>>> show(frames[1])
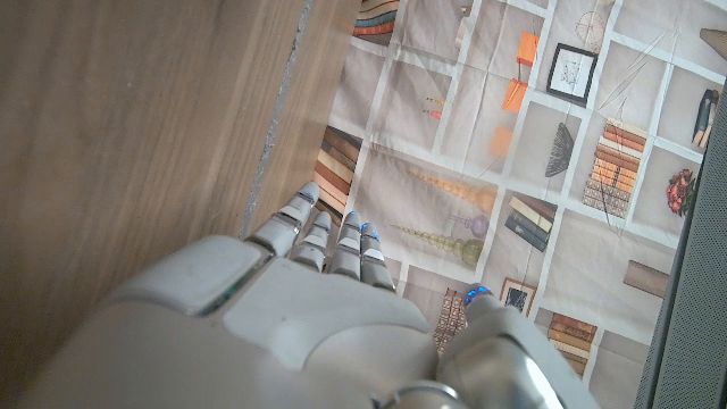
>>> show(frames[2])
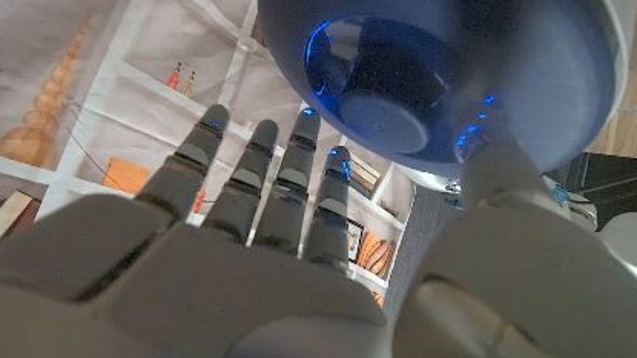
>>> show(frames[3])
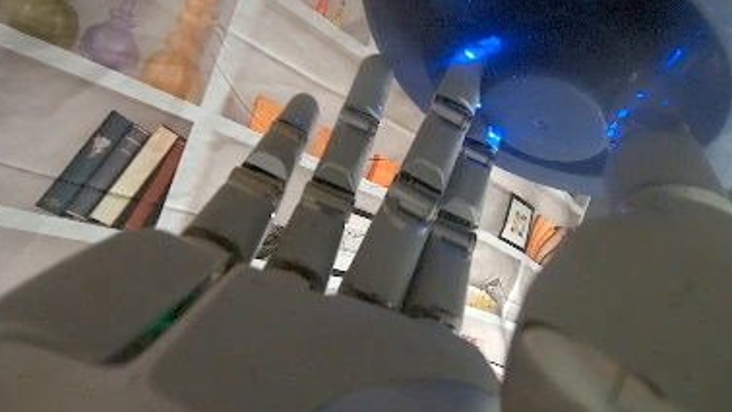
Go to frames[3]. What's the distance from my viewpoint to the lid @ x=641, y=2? 95 mm
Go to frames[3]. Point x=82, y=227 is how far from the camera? 445 mm
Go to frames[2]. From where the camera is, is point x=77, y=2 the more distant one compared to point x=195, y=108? no
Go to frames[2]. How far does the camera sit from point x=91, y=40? 433 mm
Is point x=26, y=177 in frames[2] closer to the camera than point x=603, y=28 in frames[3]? no
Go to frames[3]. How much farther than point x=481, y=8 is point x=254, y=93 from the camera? 405 mm
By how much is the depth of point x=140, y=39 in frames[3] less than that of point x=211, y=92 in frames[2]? 125 mm
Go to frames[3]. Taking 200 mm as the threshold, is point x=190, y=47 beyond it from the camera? yes
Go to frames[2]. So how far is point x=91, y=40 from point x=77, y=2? 44 mm
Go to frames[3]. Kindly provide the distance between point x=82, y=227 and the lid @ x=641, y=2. 491 mm
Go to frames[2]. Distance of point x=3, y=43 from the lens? 372 mm
